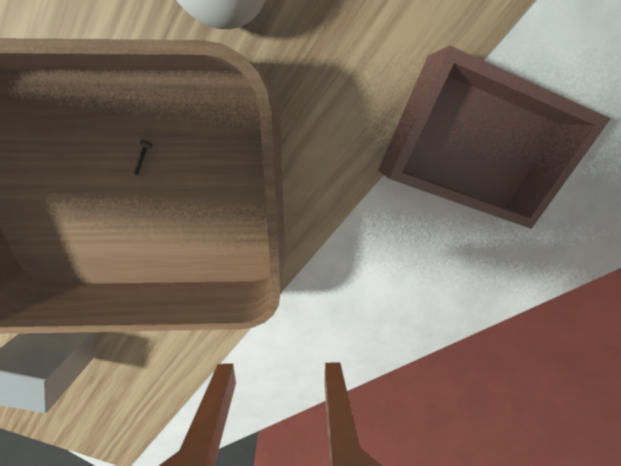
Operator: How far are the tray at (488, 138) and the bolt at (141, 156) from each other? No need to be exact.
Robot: Roughly 0.23 m in a straight line.
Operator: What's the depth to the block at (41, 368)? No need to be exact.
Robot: It's about 0.20 m away.
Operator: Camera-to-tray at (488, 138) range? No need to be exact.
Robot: It's about 0.18 m away.
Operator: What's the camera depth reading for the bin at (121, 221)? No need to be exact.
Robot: 0.20 m from the camera.
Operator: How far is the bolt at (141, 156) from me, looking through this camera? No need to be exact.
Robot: Its depth is about 0.18 m.
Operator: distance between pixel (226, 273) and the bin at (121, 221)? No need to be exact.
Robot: The distance is about 0.09 m.
